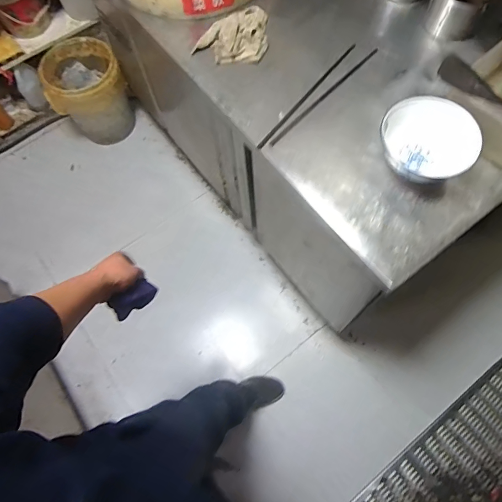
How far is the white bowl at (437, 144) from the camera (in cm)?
80.1
